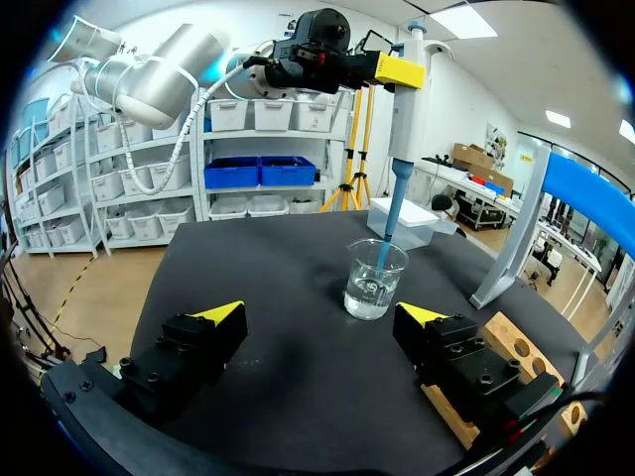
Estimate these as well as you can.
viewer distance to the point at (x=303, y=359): 18.3 cm
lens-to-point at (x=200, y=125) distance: 117.7 cm
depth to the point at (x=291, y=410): 13.1 cm
